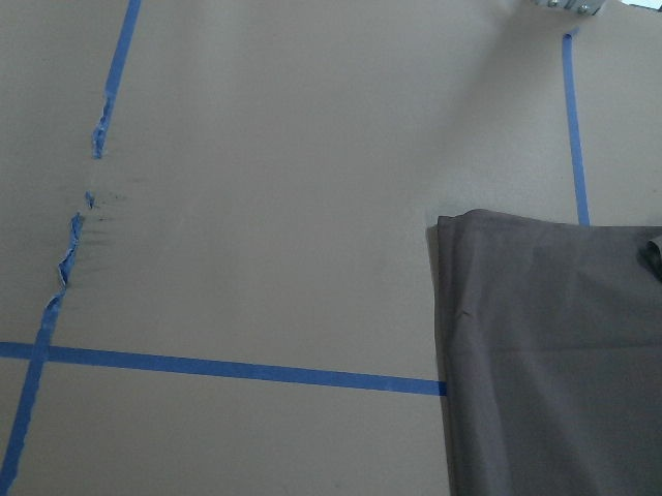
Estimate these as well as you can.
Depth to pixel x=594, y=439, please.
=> approx. 13.7 inches
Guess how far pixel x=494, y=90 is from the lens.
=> approx. 17.3 inches
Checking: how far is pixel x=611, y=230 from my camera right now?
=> approx. 16.1 inches
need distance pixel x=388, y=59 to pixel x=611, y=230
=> approx. 9.6 inches
